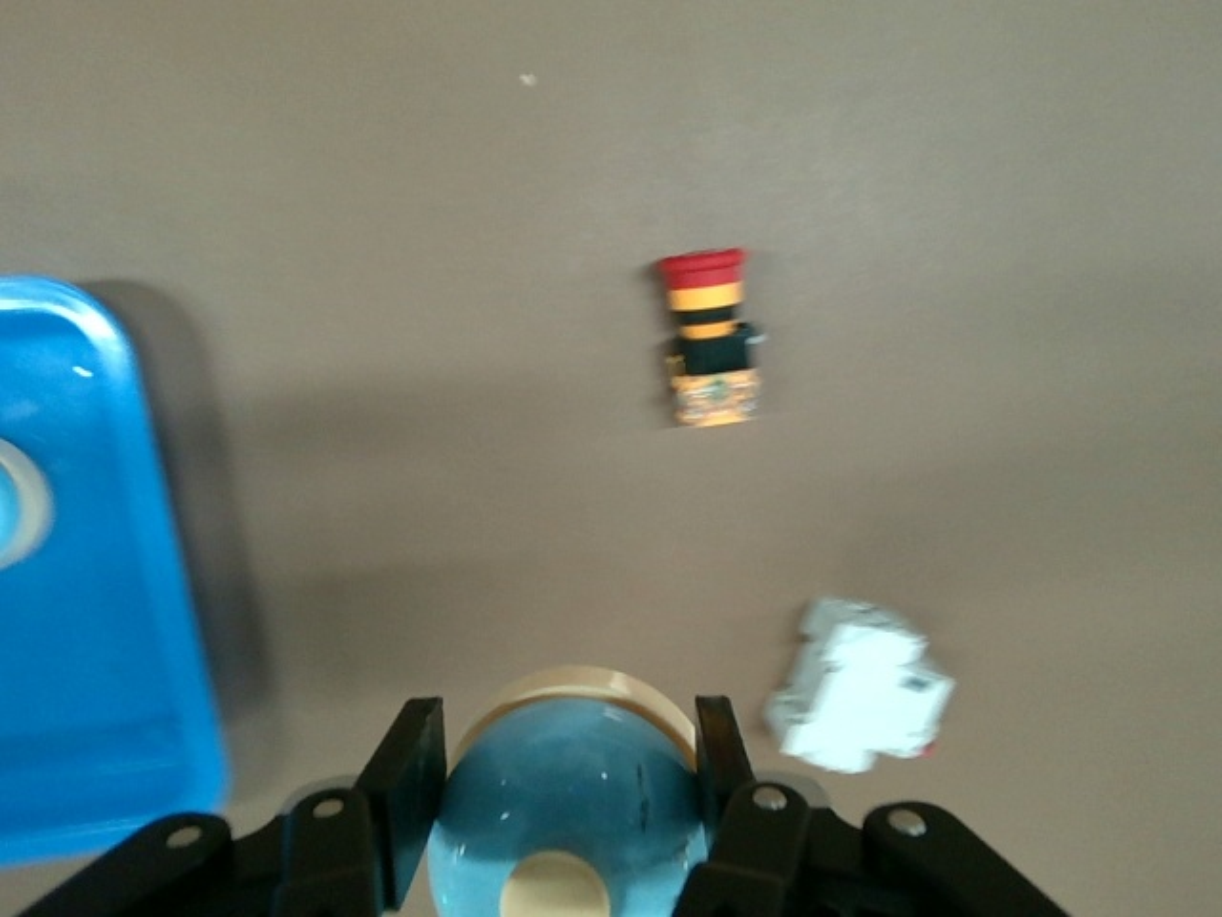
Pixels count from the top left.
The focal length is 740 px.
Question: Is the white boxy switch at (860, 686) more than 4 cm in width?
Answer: Yes.

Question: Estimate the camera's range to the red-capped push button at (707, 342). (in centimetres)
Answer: About 33 cm.

